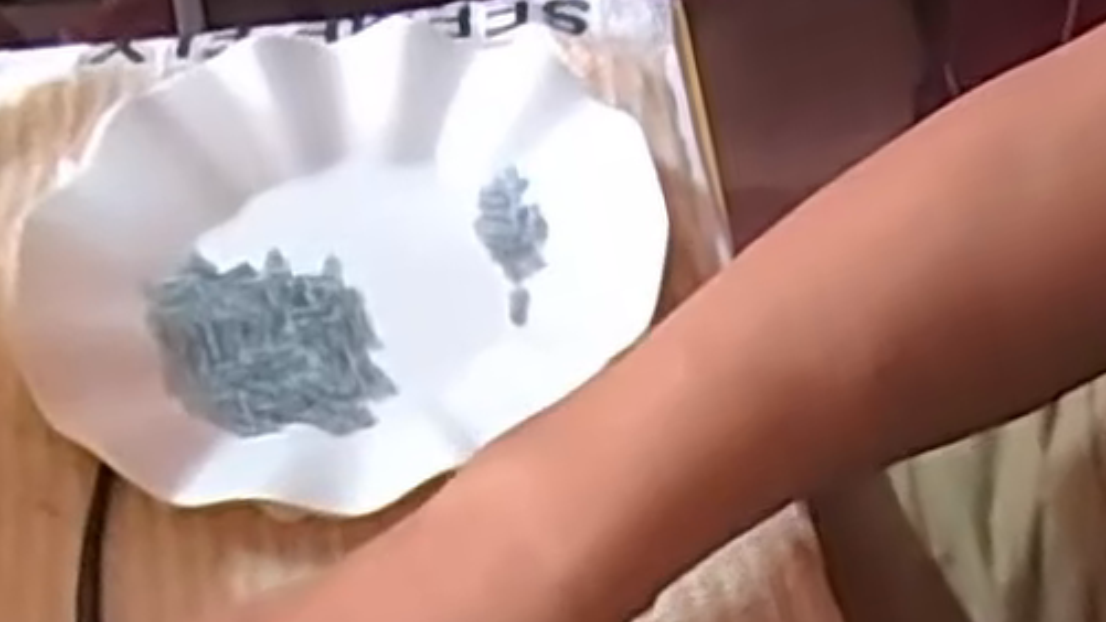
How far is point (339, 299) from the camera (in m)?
0.45
